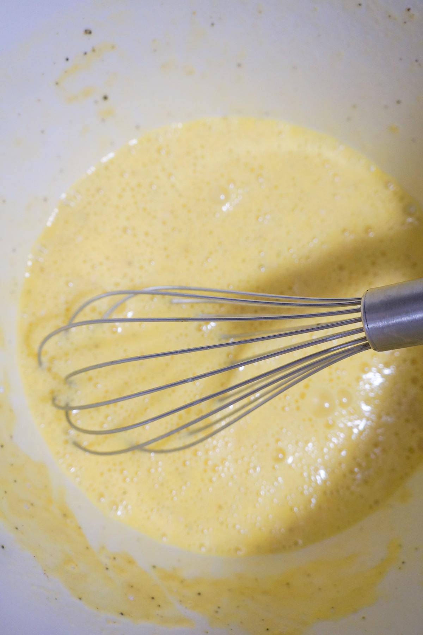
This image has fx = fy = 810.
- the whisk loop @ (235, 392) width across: 5.5 centimeters.
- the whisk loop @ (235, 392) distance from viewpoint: 34.3 centimeters.
